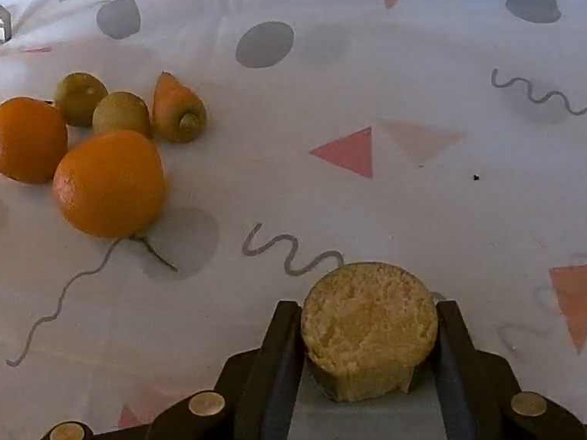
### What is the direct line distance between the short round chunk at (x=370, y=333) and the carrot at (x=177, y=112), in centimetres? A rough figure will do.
About 12 cm, straight-line.

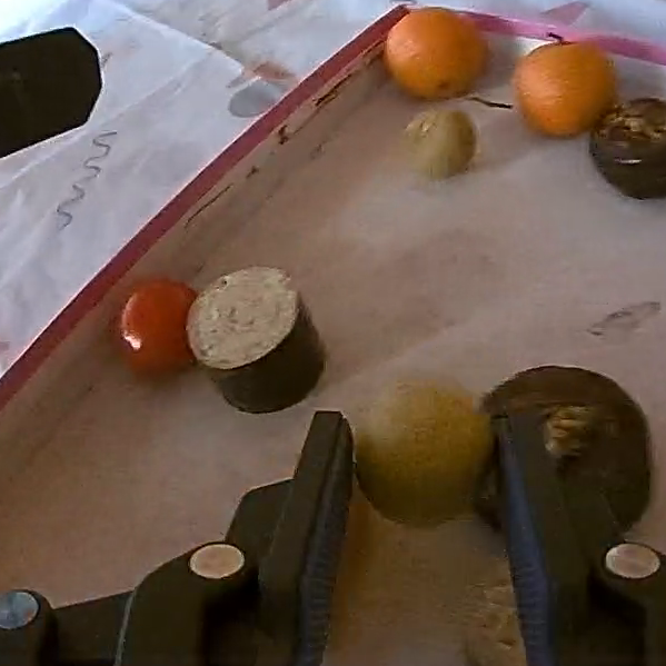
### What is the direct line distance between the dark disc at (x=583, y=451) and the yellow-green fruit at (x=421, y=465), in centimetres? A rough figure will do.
About 5 cm, straight-line.

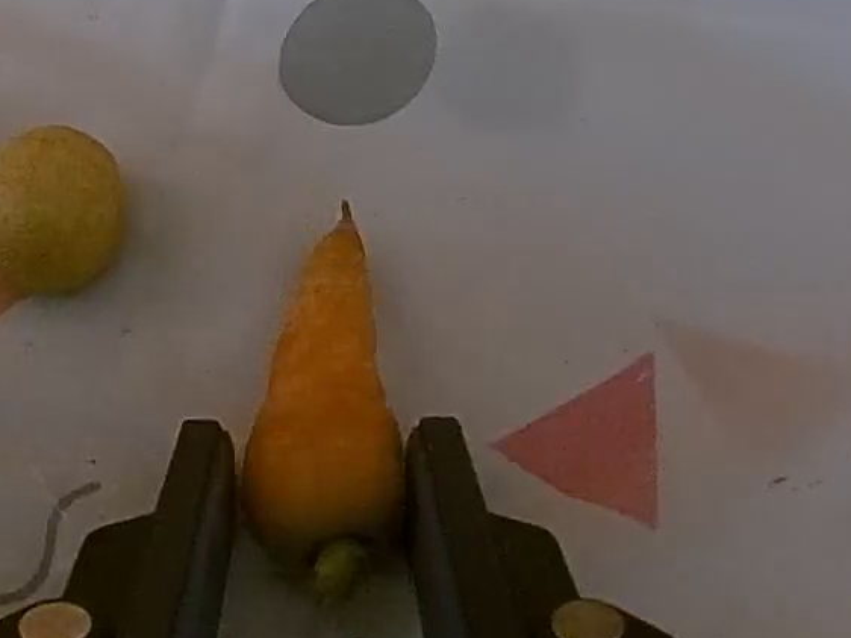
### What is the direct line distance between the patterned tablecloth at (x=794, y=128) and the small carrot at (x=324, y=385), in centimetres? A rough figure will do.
About 10 cm, straight-line.

